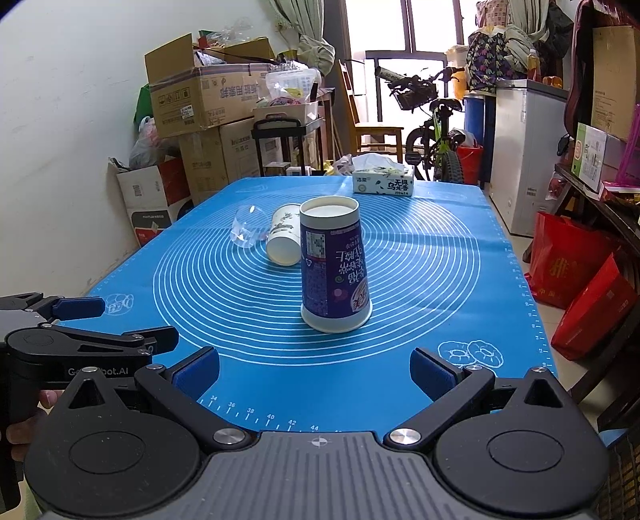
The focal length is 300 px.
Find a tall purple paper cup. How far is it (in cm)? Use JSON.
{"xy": [334, 266], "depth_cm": 26.9}
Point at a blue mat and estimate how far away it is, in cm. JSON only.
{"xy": [432, 280], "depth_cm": 36.4}
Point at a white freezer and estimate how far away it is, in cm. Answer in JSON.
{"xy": [527, 148], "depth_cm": 104.7}
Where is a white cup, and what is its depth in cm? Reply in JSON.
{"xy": [284, 238], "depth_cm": 38.9}
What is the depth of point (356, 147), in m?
1.992
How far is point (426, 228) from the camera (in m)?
0.480
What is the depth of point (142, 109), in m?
1.048
